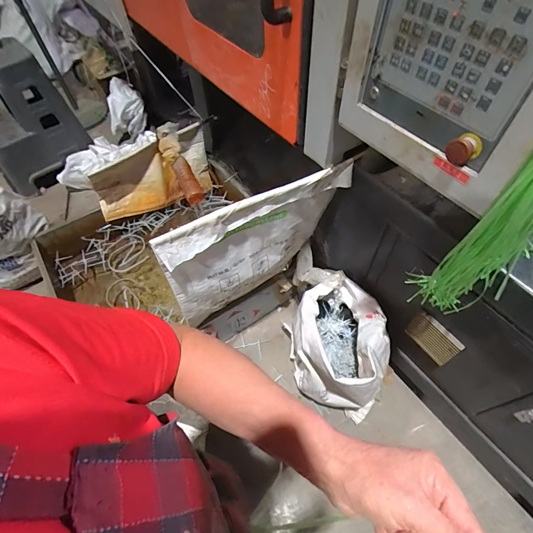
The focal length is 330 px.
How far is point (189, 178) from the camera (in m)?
1.099
